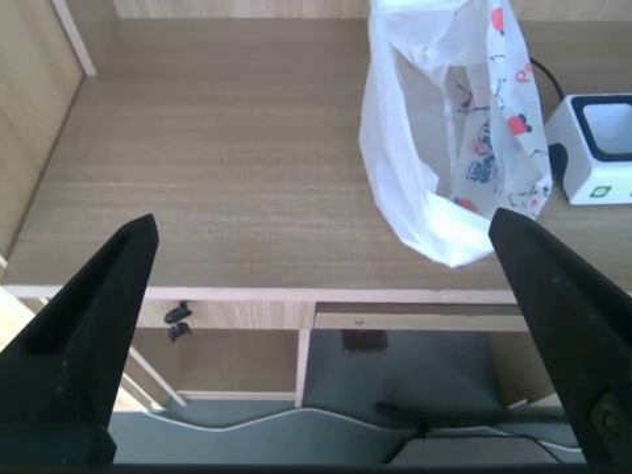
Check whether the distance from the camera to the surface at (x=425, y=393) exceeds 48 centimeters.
Yep.
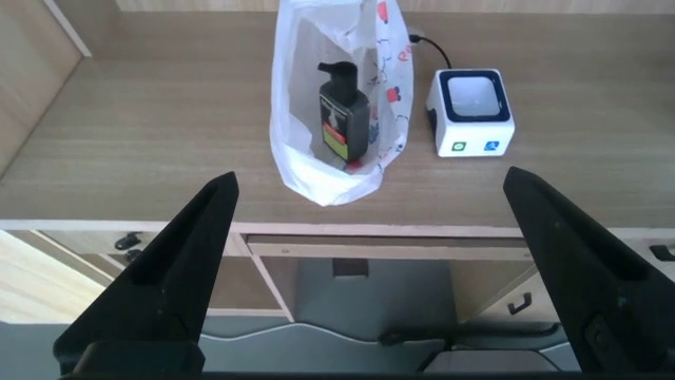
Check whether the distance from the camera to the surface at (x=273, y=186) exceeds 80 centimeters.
Nope.
